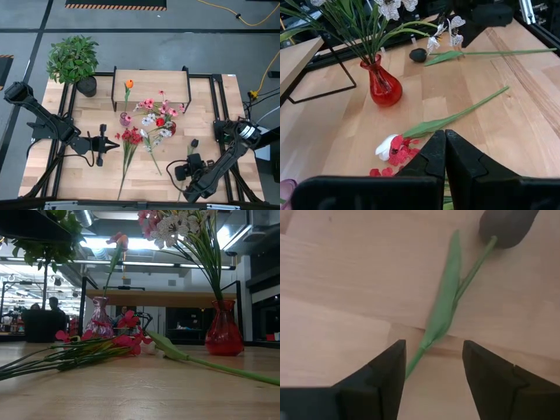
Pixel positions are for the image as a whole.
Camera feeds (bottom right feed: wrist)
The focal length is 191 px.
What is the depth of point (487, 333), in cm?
15.2
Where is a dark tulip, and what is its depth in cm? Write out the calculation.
Location: (504, 223)
Edges: (479, 229), (529, 229)
Span in the image = 529 - 479 = 50 px
True span: about 3.6 cm
Distance from the camera = focal length * true span / span in the image = 191 * 3.6 / 50 = 13.8 cm
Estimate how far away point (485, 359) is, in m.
0.075
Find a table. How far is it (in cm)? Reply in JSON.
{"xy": [319, 297], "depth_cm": 14.2}
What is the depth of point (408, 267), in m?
0.151
